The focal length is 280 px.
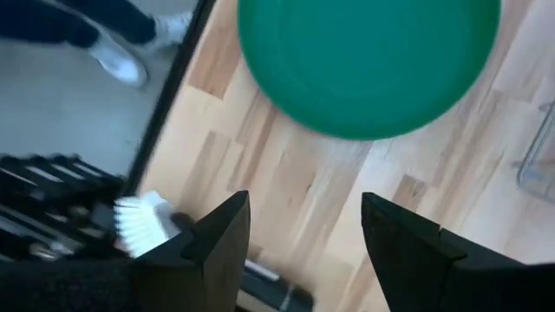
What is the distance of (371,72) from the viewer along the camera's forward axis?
29.9cm

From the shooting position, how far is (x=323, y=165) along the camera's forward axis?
1.020 feet

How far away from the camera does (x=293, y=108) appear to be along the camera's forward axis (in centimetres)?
29.8

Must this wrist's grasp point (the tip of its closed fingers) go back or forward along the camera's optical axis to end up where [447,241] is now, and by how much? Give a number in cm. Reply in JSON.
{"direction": "back", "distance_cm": 4.2}

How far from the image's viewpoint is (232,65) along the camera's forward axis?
318 millimetres

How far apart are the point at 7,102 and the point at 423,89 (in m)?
1.471

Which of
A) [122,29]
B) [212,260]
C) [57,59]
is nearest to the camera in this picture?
[212,260]

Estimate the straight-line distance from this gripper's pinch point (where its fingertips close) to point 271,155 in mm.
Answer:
208

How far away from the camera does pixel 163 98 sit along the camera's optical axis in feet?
1.076

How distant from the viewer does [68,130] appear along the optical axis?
108.0cm

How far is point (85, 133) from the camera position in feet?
3.527

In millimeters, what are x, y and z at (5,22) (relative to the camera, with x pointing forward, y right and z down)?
(711, -701, -347)

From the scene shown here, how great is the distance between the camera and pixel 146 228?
0.289 m

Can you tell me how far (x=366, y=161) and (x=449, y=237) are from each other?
0.244m

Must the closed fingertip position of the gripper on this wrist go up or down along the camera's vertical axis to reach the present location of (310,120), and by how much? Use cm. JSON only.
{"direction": "up", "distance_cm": 5.8}

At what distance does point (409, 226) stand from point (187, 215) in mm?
285

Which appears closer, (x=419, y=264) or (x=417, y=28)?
(x=419, y=264)

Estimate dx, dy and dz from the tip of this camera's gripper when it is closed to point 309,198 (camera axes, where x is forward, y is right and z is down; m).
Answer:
(0.203, 0.022, 0.027)

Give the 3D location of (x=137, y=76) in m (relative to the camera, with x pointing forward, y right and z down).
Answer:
(1.020, -0.524, -0.298)

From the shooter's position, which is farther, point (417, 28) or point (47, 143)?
point (47, 143)

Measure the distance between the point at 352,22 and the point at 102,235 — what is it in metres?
0.365

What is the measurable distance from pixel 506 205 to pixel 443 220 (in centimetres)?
7.0

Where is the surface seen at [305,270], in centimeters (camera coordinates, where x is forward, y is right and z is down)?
(31.4, 2.8, 12.7)

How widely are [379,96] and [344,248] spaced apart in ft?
0.556

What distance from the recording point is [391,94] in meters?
0.297

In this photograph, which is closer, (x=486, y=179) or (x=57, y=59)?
(x=486, y=179)

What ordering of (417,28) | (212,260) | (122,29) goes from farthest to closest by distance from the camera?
(122,29)
(417,28)
(212,260)
